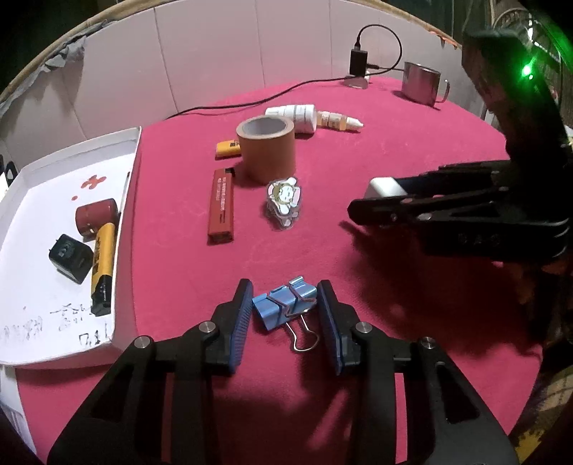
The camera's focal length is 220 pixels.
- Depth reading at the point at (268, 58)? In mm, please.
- 362 mm
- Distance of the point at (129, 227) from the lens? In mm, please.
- 155 mm
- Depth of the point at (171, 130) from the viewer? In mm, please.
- 306 mm
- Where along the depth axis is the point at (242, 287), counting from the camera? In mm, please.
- 109 mm
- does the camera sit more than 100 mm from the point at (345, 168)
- yes
